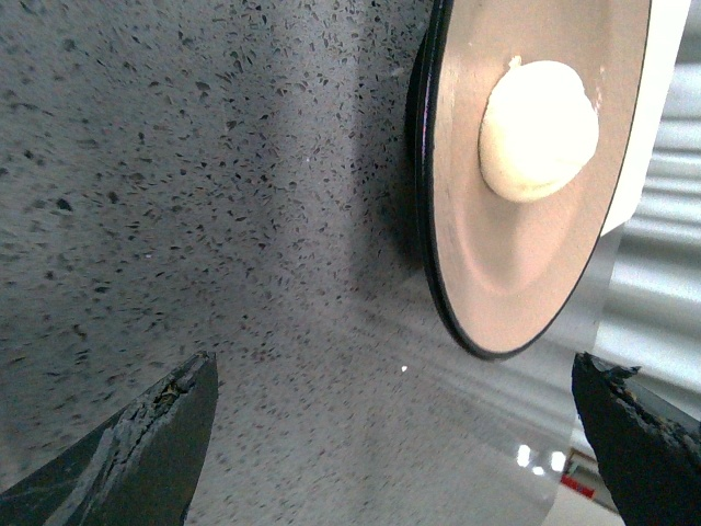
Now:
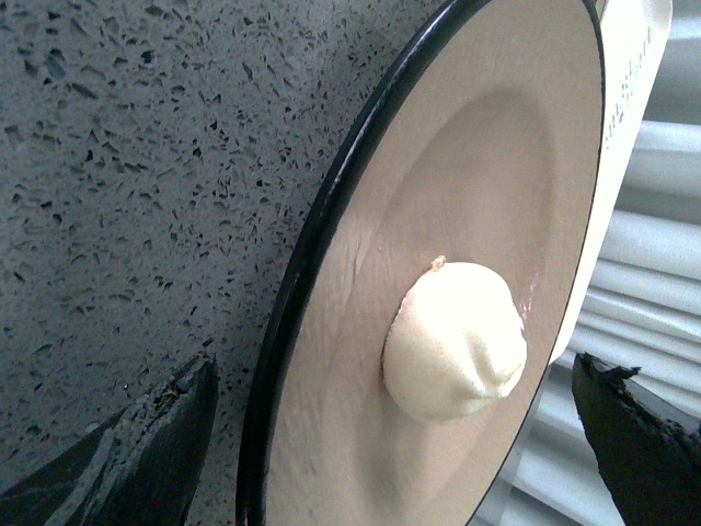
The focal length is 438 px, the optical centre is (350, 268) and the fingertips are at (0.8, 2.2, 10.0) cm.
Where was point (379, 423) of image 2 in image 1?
[481, 207]
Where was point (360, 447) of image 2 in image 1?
[469, 224]
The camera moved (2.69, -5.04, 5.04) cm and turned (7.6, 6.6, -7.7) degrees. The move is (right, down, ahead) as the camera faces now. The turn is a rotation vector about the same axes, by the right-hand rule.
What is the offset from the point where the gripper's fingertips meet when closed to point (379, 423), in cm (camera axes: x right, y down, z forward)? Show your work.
Match in image 1: (481, 207)
Lens distortion: small
With the camera's turn undone = (481, 207) rotated by (-7.6, -6.6, 7.7) degrees = (430, 280)
Parallax in y = 280 - 423 = -143 px
Pixels from centre = 280 - 268 = 12 px
Depth = (focal length × move down - pixels from centre × move ahead) / parallax = (438 × (-5.04) - 12 × 5.04) / (-143) = (-2207.52 - 60.48) / (-143) = -2268 / (-143) = 15.9 cm
Right of the camera = (x - centre x) × depth / focal length = (379 - 350) × 15.9 / 438 = 1.1 cm
Down from the camera = (y - centre y) × depth / focal length = (423 - 268) × 15.9 / 438 = 5.6 cm
Offset = (right, down, depth) - fingertips = (1.1, 5.6, 15.9) - (0.8, 2.2, 10.0) = (0.3, 3.4, 5.9) cm
If I closed now, would that point be between the fingertips? no
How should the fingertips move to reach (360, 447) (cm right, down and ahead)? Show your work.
Match in image 1: (469, 224)
Lens distortion: small
With the camera's turn undone = (469, 224) rotated by (-7.6, -6.6, 7.7) degrees = (417, 295)
Parallax in y = 295 - 447 = -152 px
Pixels from centre = 295 - 268 = 27 px
Depth = (focal length × move down - pixels from centre × move ahead) / parallax = (438 × (-5.04) - 27 × 5.04) / (-152) = (-2207.52 - 136.08) / (-152) = -2343.6 / (-152) = 15.4 cm
Right of the camera = (x - centre x) × depth / focal length = (360 - 350) × 15.4 / 438 = 0.4 cm
Down from the camera = (y - centre y) × depth / focal length = (447 - 268) × 15.4 / 438 = 6.3 cm
Offset = (right, down, depth) - fingertips = (0.4, 6.3, 15.4) - (0.8, 2.2, 10.0) = (-0.4, 4.1, 5.4) cm
If I closed now, would that point be between the fingertips? no
